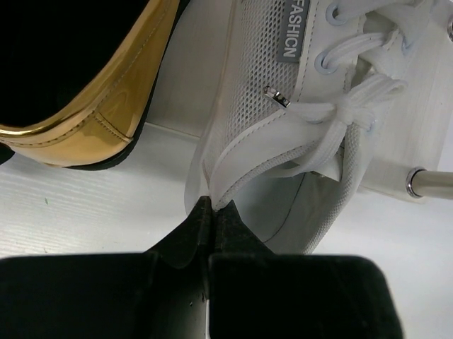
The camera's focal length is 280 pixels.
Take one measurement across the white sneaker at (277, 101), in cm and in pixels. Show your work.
Physical size ≈ 8.0 cm
Edge pixels: (220, 83), (379, 133)
Size in the image = √((379 − 220)² + (133 − 83)²) = 167 px
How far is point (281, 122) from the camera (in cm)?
12.1
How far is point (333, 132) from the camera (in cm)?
11.5
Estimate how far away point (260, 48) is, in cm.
12.6
